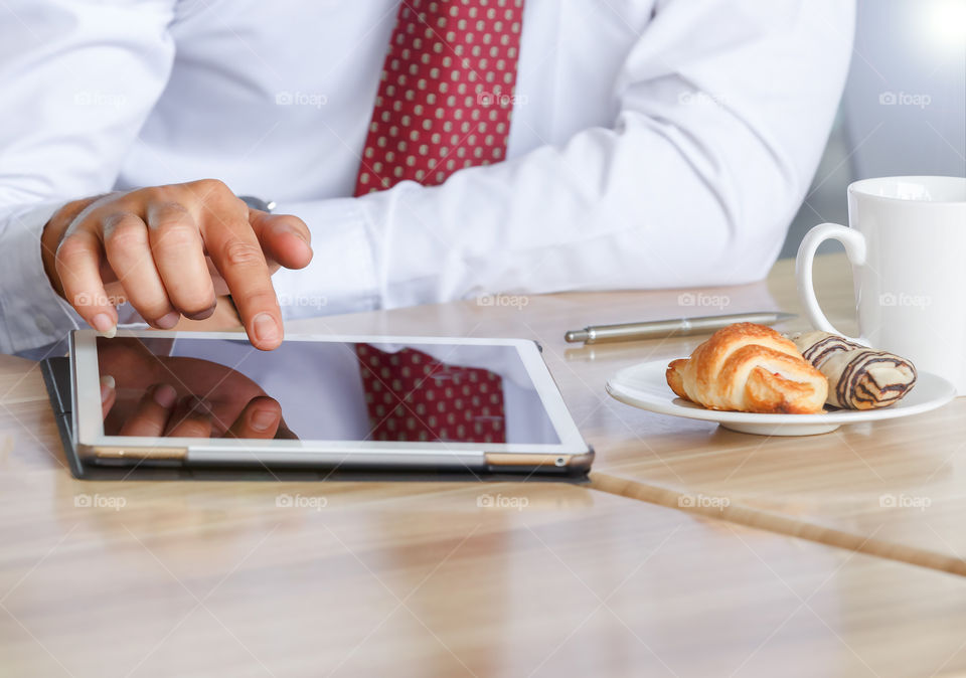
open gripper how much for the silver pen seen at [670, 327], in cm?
0.8 cm
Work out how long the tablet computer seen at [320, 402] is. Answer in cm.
23.3 cm
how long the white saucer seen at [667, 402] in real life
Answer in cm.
16.2 cm
